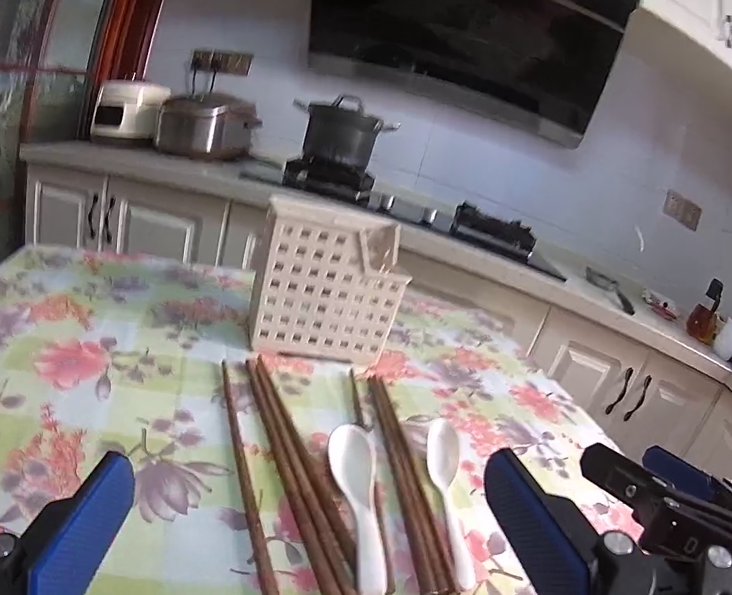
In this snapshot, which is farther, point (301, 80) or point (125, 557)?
point (301, 80)

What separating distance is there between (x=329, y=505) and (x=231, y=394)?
0.440 ft

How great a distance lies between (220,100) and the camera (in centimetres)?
111.3

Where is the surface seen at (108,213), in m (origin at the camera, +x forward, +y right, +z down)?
(0.968, -0.674, -0.241)

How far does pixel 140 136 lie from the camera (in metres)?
1.15

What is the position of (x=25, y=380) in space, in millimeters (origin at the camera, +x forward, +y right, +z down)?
(260, -276, 63)

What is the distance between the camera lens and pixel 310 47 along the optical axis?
46.74 inches

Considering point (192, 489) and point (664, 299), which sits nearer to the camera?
point (192, 489)

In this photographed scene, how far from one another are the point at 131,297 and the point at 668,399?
1.16m

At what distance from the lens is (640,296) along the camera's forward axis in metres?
1.28

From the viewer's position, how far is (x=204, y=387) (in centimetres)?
34.1

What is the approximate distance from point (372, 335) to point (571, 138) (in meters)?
1.11

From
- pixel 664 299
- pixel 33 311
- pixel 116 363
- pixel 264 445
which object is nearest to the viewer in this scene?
pixel 264 445

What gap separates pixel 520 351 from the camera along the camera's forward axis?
0.67 meters

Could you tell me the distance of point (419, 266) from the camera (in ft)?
2.89

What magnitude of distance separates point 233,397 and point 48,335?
0.20 metres

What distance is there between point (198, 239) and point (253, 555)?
86.5 cm

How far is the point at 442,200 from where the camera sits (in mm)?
1392

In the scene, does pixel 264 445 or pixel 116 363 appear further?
pixel 116 363

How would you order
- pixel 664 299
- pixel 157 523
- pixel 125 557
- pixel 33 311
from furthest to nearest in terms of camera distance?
pixel 664 299 > pixel 33 311 > pixel 157 523 > pixel 125 557

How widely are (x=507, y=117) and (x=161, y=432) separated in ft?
4.21

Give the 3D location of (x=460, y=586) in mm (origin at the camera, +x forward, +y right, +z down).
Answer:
(221, 67, 180)

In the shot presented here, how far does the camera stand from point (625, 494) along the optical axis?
153 mm
